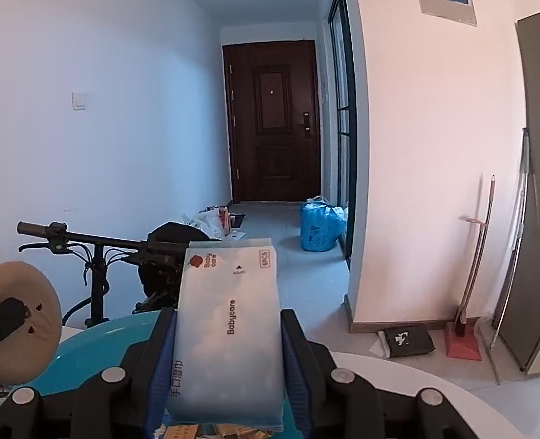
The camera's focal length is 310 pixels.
**Question:** I need to know which is nearer the camera, the blue basin @ (x=89, y=344) or pixel (x=194, y=348).
(A) the blue basin @ (x=89, y=344)
(B) pixel (x=194, y=348)
**Answer:** B

**Question:** Distance from the flat tan disc @ (x=12, y=283) to the Babycare wipes pack @ (x=227, y=329)?
(A) 0.143 meters
(B) 0.073 meters
(C) 0.037 meters
(D) 0.019 meters
**Answer:** A

**Question:** Could you work out the distance between pixel (x=98, y=322) and the blue basin @ (x=89, y=344)?
(A) 0.240 meters
(B) 0.507 meters
**Answer:** B

**Question:** Give the depth of the Babycare wipes pack @ (x=227, y=329) relative to the camera.
(A) 0.103 meters
(B) 0.051 meters
**Answer:** A

**Question:** Is the flat tan disc @ (x=12, y=283) or pixel (x=220, y=56) the nearer one?
(A) pixel (x=220, y=56)
(B) the flat tan disc @ (x=12, y=283)
**Answer:** B

**Question:** What distance is pixel (x=393, y=55) from the camera at?
(A) 1.178 meters
(B) 0.683 meters
**Answer:** A

**Question:** Where along the depth axis is pixel (x=198, y=43), counting from the camera?
(A) 2.715 meters
(B) 1.672 meters
**Answer:** A

**Question:** Where along the depth axis is pixel (x=308, y=322), counting from the camera?
(A) 1.130 meters
(B) 1.712 meters
(C) 2.593 meters
(D) 0.746 meters
**Answer:** B

